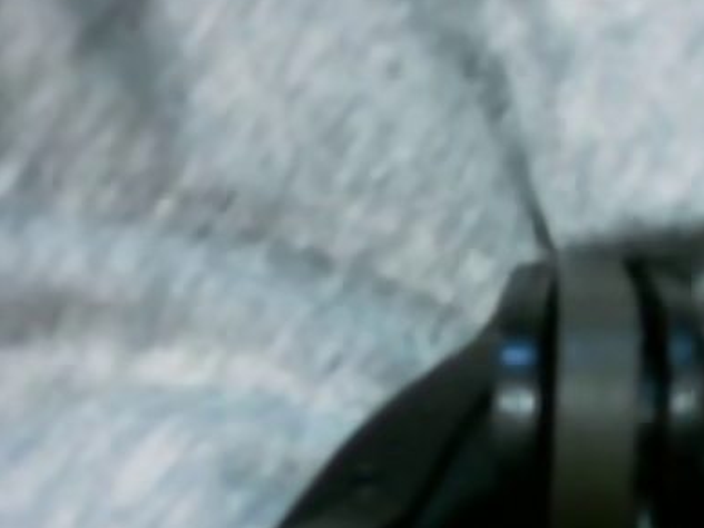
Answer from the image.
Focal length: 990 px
Operator: What's the depth to the surface at x=409, y=469?
Robot: 8.7 cm.
Operator: Which has the larger distance to the camera, the surface at x=652, y=173 or the surface at x=505, y=367?
Robot: The surface at x=652, y=173.
Operator: What depth would a depth sensor at the camera report for the surface at x=556, y=340?
Robot: 9.5 cm.
Operator: how far away is the surface at x=565, y=334 from the camera in this shot
Robot: 9.3 cm.
Operator: In terms of distance to the camera, which is greater: the surface at x=374, y=303 or the surface at x=410, y=430?
Robot: The surface at x=374, y=303.
Operator: need distance the surface at x=556, y=340 to the surface at x=410, y=430
Robot: 1.7 cm.
